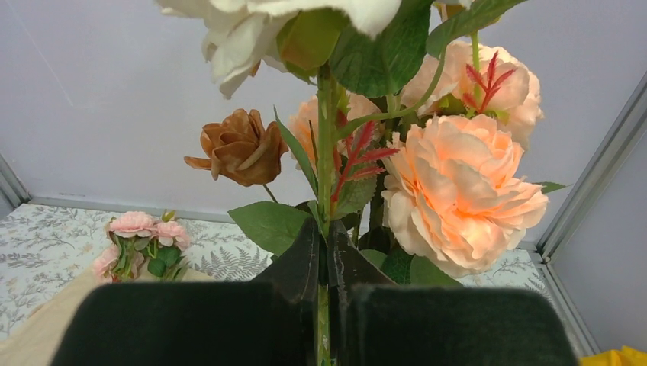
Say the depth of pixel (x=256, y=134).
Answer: Estimated at 17.0 centimetres.
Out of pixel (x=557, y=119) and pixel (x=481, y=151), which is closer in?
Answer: Pixel (x=481, y=151) is nearer.
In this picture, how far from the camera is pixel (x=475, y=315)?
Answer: Close to 3.2 centimetres.
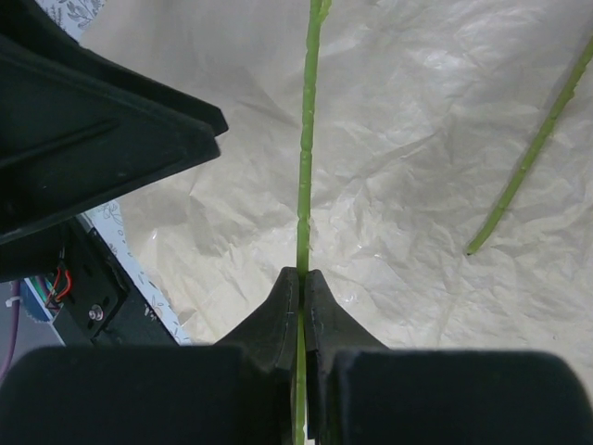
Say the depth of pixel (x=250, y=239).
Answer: Estimated at 27.1 centimetres.
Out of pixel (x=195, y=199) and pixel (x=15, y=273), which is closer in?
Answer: Pixel (x=195, y=199) is nearer.
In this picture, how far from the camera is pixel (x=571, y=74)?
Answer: Close to 18.9 centimetres.
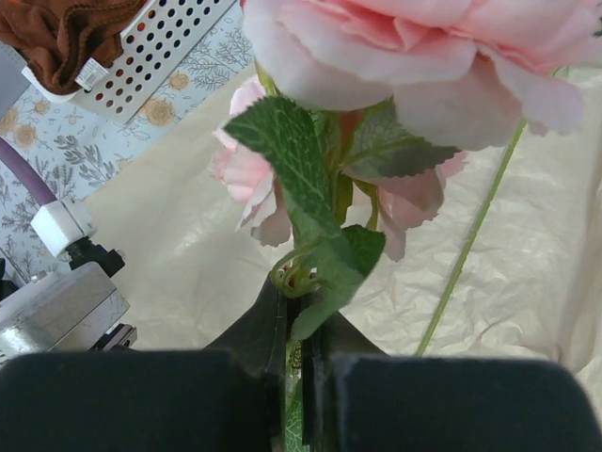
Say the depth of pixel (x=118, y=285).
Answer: Estimated at 40.2 centimetres.
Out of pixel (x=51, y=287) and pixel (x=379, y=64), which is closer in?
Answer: Pixel (x=379, y=64) is nearer.
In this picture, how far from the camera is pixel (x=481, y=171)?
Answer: Close to 35.2 centimetres.
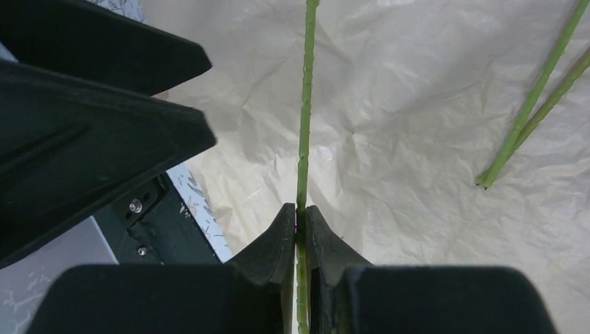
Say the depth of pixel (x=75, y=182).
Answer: Estimated at 9.6 centimetres.
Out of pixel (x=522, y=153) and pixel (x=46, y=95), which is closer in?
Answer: Pixel (x=46, y=95) is nearer.
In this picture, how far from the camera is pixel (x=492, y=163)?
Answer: Close to 20.5 centimetres.
